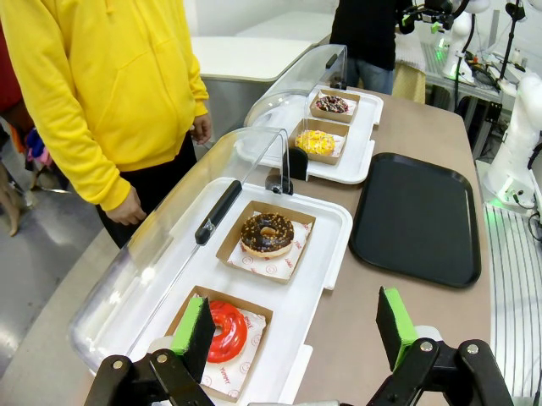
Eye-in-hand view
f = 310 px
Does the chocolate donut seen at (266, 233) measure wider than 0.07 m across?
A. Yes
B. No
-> A.
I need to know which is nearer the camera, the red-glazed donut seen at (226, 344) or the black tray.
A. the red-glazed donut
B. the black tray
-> A.
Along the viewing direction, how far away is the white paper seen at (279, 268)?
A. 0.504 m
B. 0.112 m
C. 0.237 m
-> A.
